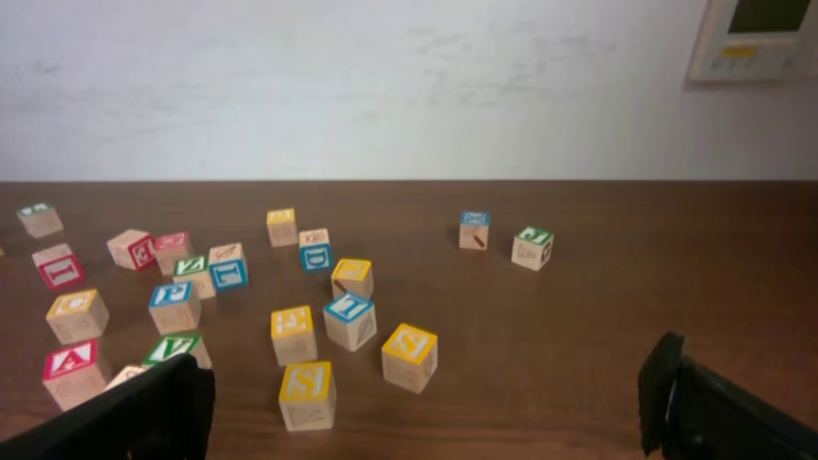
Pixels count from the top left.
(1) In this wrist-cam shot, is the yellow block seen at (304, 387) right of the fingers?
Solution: no
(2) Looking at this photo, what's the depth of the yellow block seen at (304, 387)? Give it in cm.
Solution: approximately 26.4 centimetres
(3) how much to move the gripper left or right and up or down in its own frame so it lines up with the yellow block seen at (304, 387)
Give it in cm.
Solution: 6.5 centimetres to the left, 13.1 centimetres down
